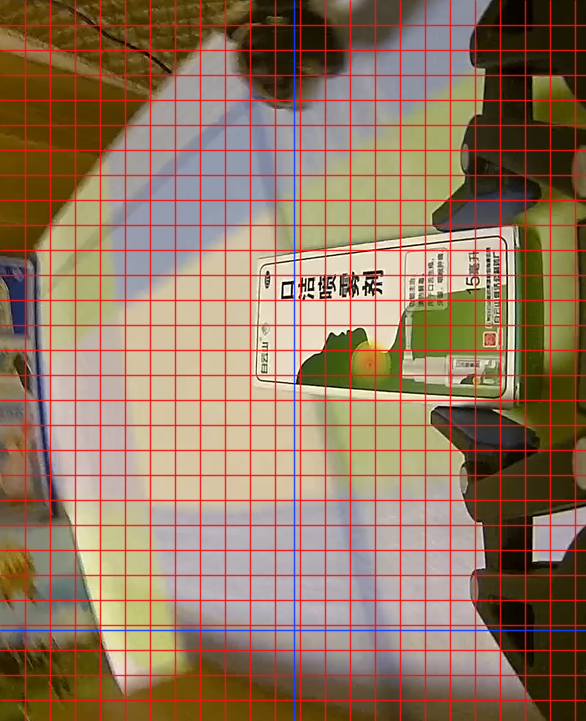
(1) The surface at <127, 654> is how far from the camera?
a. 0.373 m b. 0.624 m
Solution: a
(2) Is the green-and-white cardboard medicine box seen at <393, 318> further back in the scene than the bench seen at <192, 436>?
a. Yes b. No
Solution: b
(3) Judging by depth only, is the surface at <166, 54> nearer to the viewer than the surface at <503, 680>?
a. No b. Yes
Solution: a
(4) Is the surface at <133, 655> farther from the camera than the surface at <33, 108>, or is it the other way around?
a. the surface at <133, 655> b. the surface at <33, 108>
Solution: b
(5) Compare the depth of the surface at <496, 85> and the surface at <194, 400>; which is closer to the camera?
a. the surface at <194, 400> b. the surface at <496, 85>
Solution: b
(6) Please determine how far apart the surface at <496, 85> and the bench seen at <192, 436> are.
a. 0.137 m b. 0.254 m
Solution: b
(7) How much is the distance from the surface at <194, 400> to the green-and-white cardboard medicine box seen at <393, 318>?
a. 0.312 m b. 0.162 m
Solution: b
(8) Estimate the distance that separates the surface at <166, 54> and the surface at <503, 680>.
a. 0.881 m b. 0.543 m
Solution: a
